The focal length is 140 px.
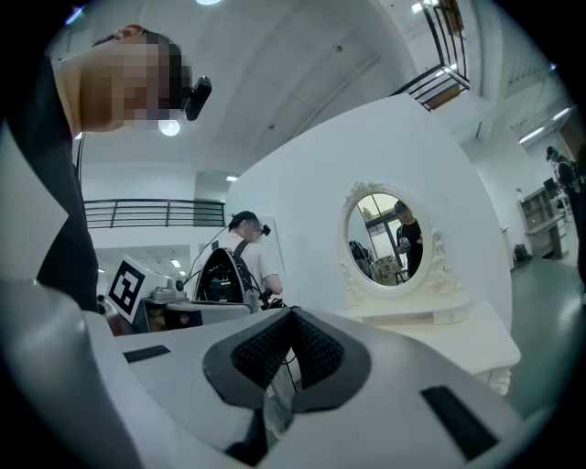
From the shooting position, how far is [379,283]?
2.620 feet

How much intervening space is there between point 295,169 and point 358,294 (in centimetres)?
132.5

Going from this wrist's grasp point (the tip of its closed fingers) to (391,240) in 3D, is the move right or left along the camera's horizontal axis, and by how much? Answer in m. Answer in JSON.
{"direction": "right", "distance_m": 0.633}

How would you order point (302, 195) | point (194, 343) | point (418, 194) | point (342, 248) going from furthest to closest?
point (302, 195)
point (342, 248)
point (418, 194)
point (194, 343)

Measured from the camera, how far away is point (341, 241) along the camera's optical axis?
104.8 cm

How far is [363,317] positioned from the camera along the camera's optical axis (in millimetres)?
729

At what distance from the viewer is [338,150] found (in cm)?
94.0

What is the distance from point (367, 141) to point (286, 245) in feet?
4.098

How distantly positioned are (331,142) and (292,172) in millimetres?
565

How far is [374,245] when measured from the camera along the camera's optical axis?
0.878 m

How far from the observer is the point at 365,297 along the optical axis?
0.814 m

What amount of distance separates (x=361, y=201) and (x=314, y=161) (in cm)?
59.4

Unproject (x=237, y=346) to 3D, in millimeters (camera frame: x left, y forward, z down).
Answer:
(29, 59, 58)

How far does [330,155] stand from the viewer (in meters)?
1.009

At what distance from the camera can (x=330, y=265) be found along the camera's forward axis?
1168 mm

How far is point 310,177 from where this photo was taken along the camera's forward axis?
123.6 cm

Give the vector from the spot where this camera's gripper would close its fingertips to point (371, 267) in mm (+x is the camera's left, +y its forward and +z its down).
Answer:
(-549, 770, 157)

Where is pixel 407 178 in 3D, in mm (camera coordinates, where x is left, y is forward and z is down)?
(-614, 583, -319)

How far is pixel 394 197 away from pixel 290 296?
1403 mm

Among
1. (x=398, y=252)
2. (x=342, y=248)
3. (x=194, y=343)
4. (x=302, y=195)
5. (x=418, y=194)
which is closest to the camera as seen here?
(x=194, y=343)

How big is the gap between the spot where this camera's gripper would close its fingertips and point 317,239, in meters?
1.167

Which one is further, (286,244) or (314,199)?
(286,244)

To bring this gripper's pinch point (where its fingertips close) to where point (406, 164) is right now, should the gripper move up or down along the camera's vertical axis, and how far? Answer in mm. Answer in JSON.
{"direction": "up", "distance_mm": 449}

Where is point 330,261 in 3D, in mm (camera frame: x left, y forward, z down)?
(-319, 1167, 207)

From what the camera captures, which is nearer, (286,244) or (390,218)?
(390,218)

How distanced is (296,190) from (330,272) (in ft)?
2.886

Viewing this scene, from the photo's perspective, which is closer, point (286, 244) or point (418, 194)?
point (418, 194)
